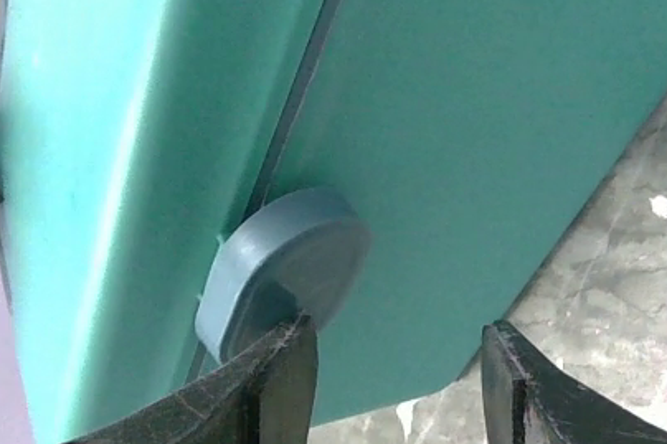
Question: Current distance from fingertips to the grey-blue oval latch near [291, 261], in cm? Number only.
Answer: 3.2

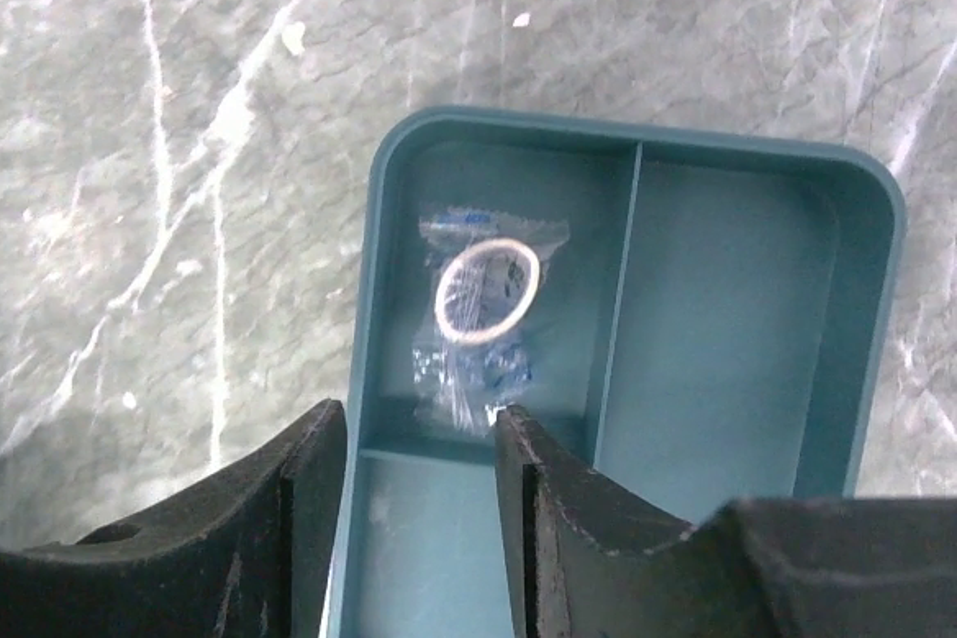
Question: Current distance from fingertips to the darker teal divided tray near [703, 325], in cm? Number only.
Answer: 11.4

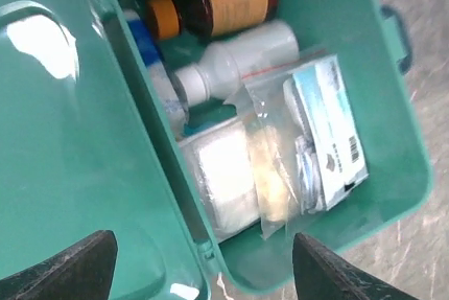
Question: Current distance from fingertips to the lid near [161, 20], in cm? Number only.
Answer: 20.8

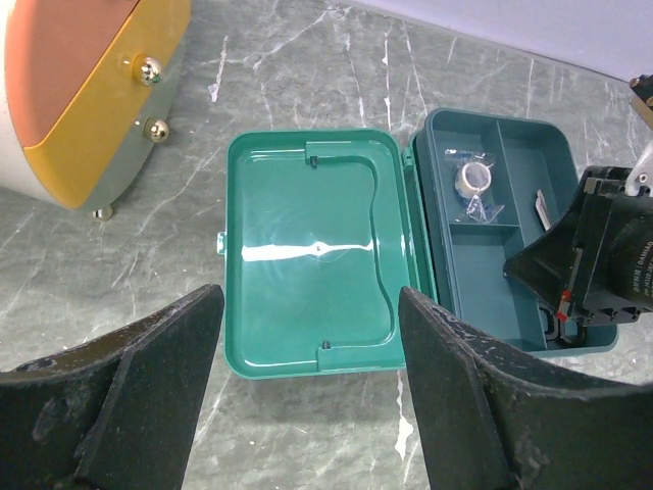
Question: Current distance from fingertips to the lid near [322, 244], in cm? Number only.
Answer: 20.6

